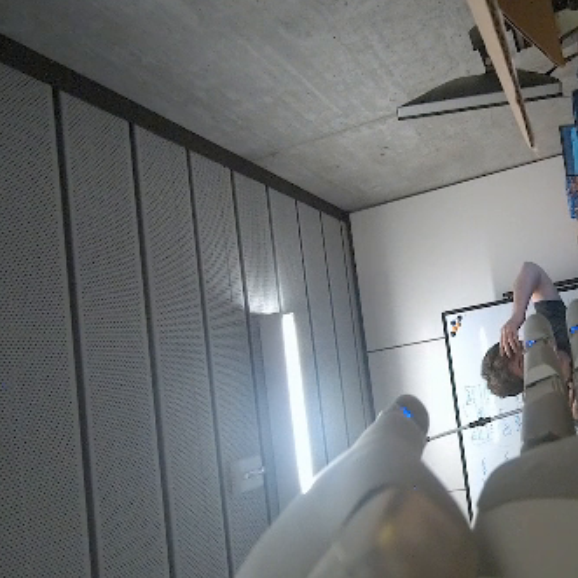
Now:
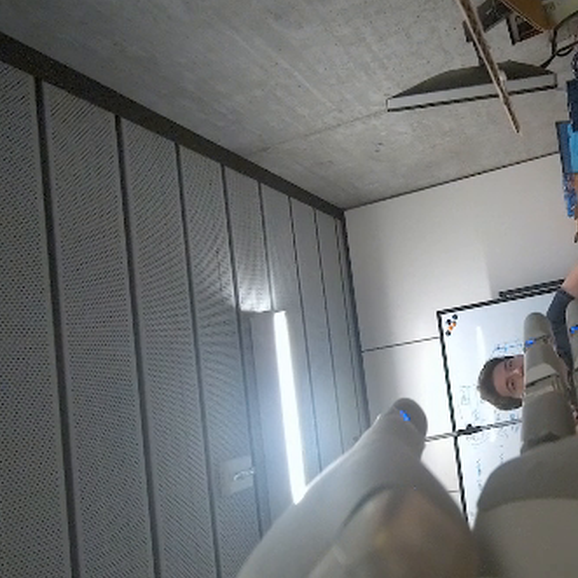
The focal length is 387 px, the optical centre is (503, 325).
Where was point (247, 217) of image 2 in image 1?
[255, 220]
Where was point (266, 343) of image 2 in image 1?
[274, 344]
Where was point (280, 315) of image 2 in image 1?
[288, 316]
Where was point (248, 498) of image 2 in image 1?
[259, 497]
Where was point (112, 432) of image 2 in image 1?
[128, 432]
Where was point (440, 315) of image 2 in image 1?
[445, 316]
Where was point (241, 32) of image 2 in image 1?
[252, 41]
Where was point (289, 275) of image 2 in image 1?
[296, 277]
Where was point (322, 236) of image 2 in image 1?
[327, 239]
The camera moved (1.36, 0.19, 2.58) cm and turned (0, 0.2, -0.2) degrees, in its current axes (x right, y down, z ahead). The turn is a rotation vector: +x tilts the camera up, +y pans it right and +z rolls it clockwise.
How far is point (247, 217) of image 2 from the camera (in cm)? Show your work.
In image 1: (255, 220)
Lens distortion: small, but non-square pixels can throw off triangulation
Depth by eye ≈ 181.6 cm
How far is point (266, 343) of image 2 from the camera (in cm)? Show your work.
In image 1: (274, 344)
Lens distortion: small
With the camera's turn undone = (274, 344) rotated by (0, -0.2, 0.2) degrees = (272, 343)
Disparity in x = 272 − 266 = 6 px, too small to triangulate
Depth by eye ≈ 172.1 cm
